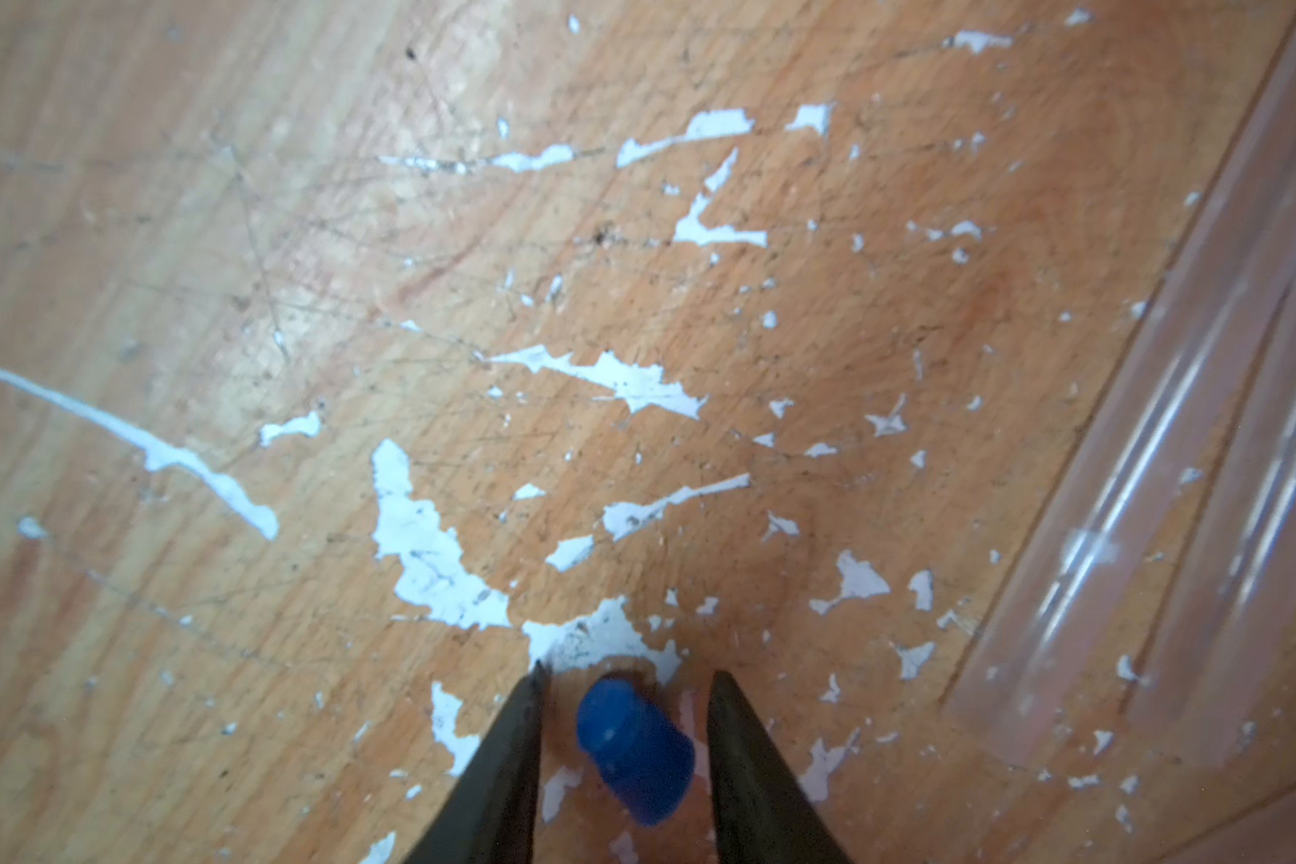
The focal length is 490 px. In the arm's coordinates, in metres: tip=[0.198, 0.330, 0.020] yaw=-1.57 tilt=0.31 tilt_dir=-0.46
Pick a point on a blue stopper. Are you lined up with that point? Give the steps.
Blue stopper: at (633, 745)
Spot straight below the gripper: (629, 701)
Gap right in the picture: about -0.001 m
Gap up in the picture: about -0.002 m
Picture right, in the arm's axes = (cos(yaw), sin(yaw)) = (cos(-1.57), sin(-1.57)) = (0.001, -1.000)
Picture up, in the arm's axes = (-sin(yaw), cos(yaw)) = (1.000, 0.001)
Move = gap right * picture right + gap up * picture up = -0.001 * (0.001, -1.000) + (-0.002) * (1.000, 0.001) = (-0.002, 0.001) m
Goal = tip + move = (0.198, 0.330) + (-0.002, 0.001) = (0.196, 0.331) m
Distance to move = sqrt((-0.002)^2 + 0.001^2) = 0.002 m
Lined up (within 0.02 m)? 0.002 < 0.02, so yes
